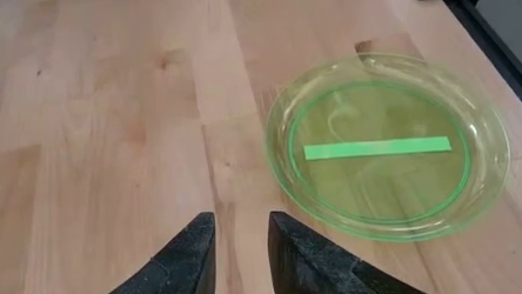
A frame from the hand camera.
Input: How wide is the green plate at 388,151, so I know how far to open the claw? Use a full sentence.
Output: Width-wise, the green plate at 388,151 comes in at 16.1cm.
